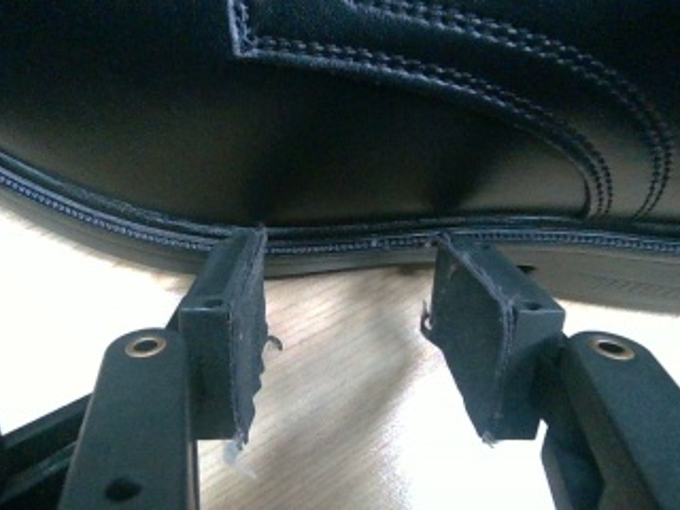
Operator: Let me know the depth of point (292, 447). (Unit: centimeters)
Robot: about 10.3 centimeters
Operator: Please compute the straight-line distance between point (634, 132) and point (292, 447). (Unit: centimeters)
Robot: about 8.9 centimeters
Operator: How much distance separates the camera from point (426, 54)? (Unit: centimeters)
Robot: about 6.7 centimeters
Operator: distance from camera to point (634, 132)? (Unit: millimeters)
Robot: about 77 millimeters
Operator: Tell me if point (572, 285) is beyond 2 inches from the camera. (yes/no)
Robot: yes
